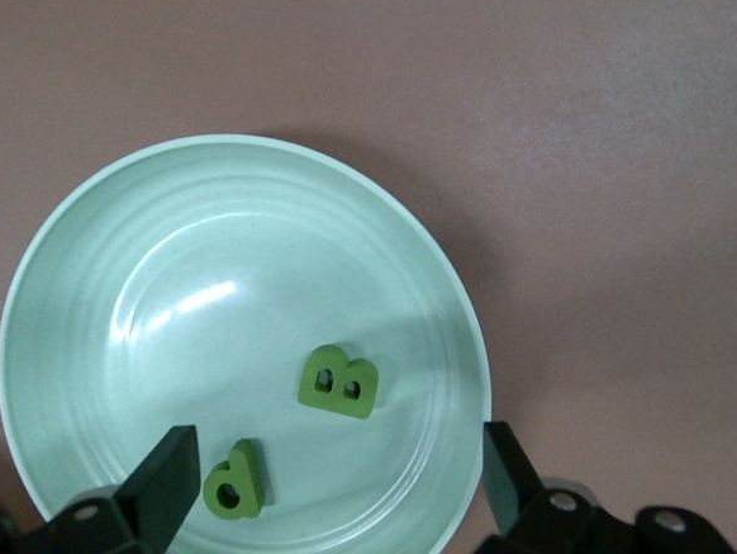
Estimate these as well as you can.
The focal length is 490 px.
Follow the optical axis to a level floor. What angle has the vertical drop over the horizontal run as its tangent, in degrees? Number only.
79

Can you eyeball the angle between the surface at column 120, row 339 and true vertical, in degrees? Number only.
83

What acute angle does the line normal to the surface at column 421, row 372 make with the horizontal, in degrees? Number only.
70

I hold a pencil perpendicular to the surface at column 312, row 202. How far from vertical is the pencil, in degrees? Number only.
32

